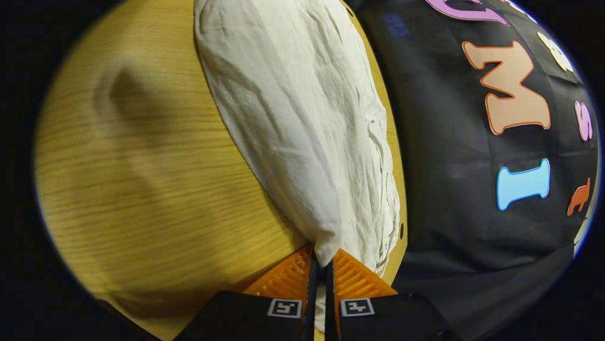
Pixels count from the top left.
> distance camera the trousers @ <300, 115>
4.4 in
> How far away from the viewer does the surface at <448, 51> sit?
16.0 in
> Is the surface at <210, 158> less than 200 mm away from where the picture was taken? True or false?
true
